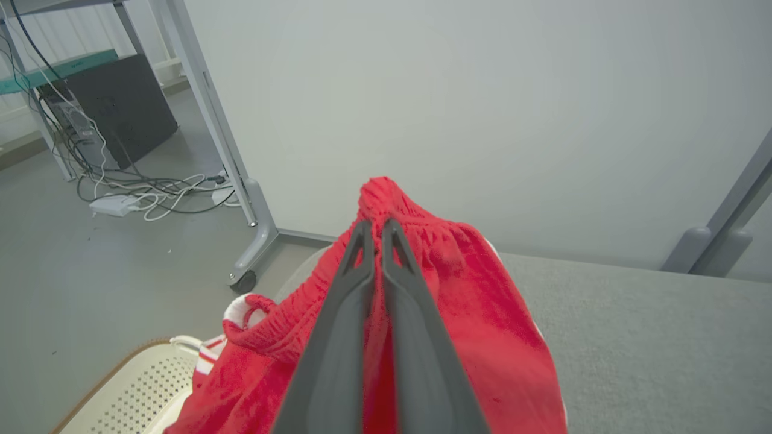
0.9 m wide hole, the dark computer case seen at (113, 91) pass or not
True or false? -> true
farther from camera: the dark computer case seen at (113, 91) or the cream perforated basket seen at (132, 404)? Use a full sentence. -> Looking at the dark computer case seen at (113, 91) and the cream perforated basket seen at (132, 404), the one further back is the dark computer case.
Estimate the real-world distance between the dark computer case seen at (113, 91) and the cream perforated basket seen at (132, 404). Use a full sentence. -> The estimated distance from the cream perforated basket seen at (132, 404) to the dark computer case seen at (113, 91) is 1.506 m.
